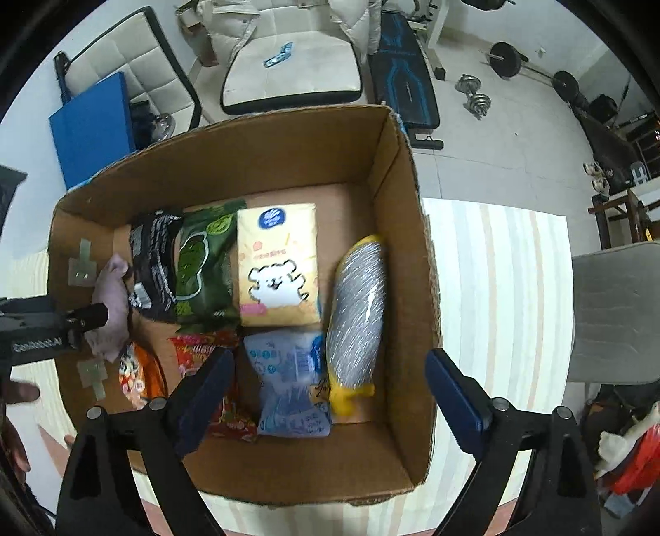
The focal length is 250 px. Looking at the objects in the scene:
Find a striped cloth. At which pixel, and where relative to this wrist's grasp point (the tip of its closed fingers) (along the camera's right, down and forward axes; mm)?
(503,288), offset (184, -29, 98)

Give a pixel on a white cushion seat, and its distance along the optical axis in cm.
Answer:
[293,69], 53.8 cm

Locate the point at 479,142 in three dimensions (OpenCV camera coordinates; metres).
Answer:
(0.719, -0.669, 0.930)

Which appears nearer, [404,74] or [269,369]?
[269,369]

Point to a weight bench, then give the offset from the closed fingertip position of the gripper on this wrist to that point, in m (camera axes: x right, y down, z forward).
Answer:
(406, 90), offset (0.323, -0.839, 0.685)

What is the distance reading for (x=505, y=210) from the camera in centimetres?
23.0

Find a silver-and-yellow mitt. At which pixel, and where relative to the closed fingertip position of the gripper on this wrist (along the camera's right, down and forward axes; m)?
[356, 317], offset (0.018, -0.010, 0.054)

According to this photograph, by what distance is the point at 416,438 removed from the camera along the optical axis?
0.434 feet

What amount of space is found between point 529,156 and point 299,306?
4.924 ft

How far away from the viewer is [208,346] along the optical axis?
0.627 ft

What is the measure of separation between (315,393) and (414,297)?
108 millimetres

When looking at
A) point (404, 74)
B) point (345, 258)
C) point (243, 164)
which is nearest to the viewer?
point (243, 164)

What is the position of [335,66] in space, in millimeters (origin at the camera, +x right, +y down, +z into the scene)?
(15, -618, 538)

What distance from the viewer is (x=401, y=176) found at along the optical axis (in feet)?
0.45

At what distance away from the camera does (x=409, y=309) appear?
15.2 cm

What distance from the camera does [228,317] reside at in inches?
6.92

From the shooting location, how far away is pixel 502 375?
0.728ft

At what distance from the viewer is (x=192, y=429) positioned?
6.5cm

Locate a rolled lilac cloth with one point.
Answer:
(109, 305)

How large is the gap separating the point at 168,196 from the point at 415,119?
3.305 feet

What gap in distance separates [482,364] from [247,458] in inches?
9.51

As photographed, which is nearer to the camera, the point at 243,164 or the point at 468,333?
the point at 243,164

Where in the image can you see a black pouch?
(151, 264)
